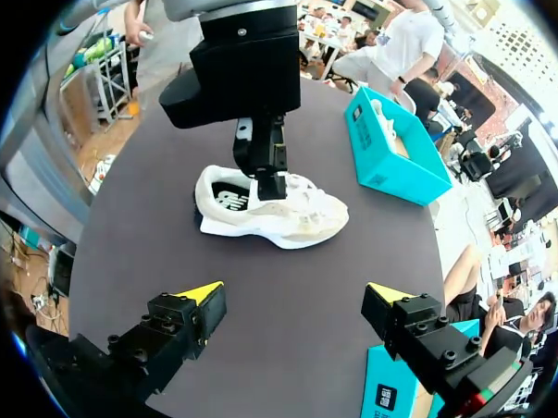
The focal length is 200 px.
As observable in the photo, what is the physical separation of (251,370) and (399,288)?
1.227ft

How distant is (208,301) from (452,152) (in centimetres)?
436.1

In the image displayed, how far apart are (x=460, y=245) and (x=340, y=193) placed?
1.501m

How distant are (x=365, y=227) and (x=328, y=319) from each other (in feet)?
0.756

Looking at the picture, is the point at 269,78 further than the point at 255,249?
No

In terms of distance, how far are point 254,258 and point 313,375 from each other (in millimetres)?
252

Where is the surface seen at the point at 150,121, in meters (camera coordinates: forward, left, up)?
(0.428, 0.372, 0.250)

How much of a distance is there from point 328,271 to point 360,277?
3.12 inches

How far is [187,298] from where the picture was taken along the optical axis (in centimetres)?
7.8

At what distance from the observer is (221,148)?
436mm

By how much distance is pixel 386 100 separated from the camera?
0.574m

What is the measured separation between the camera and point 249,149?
0.442 feet

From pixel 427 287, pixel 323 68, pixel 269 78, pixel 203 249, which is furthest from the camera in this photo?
pixel 323 68

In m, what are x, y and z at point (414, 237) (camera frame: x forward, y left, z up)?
(0.463, -0.390, -0.080)

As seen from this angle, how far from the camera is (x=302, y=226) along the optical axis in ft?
1.059

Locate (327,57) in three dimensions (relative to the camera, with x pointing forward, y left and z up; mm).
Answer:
(2082, -619, 2152)

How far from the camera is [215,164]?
0.412 meters

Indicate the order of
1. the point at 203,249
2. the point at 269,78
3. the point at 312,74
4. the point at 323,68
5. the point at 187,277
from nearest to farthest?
the point at 269,78, the point at 187,277, the point at 203,249, the point at 312,74, the point at 323,68

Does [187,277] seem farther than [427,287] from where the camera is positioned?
No

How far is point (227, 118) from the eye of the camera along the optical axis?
13.0 centimetres

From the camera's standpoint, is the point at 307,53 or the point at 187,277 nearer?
the point at 187,277

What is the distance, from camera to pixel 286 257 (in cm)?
35.5

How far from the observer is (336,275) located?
36.0 centimetres
